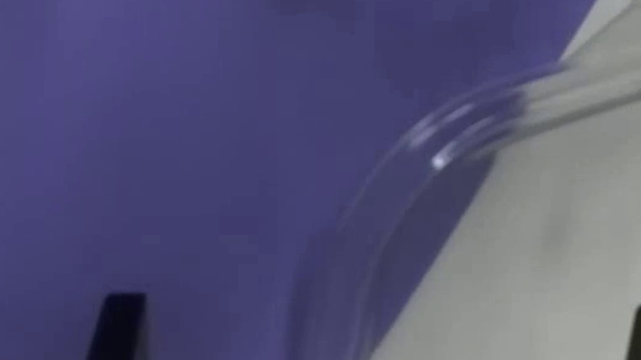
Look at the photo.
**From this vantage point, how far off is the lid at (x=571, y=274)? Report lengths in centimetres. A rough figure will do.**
21 cm

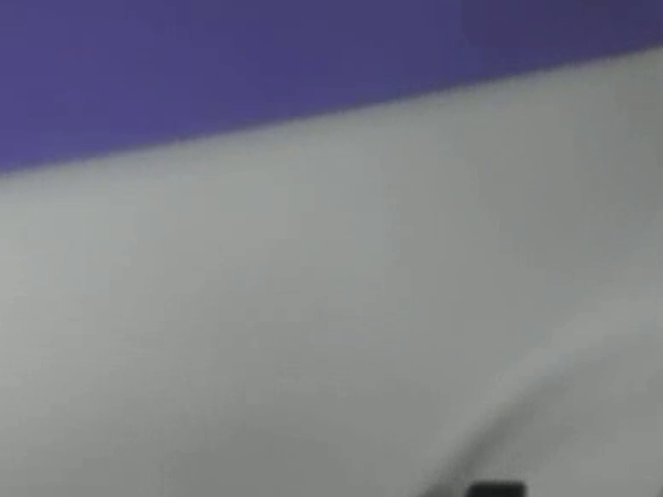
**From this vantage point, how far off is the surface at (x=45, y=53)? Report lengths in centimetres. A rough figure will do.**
12 cm

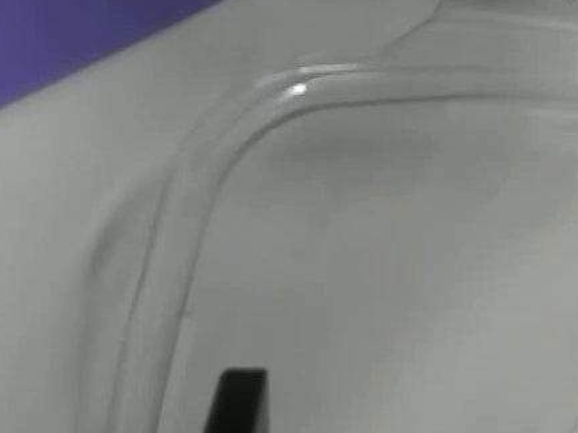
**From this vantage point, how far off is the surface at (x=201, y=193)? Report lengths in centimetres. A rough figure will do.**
21 cm

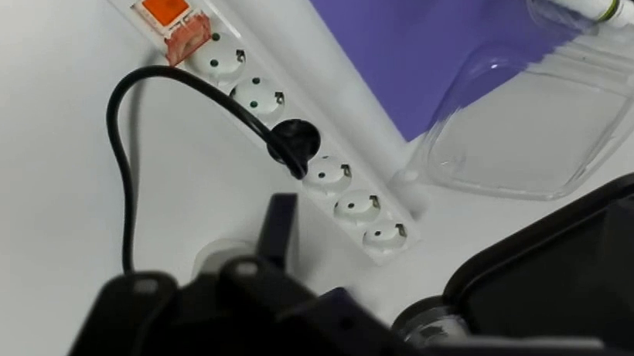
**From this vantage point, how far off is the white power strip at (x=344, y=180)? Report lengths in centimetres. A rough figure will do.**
45 cm

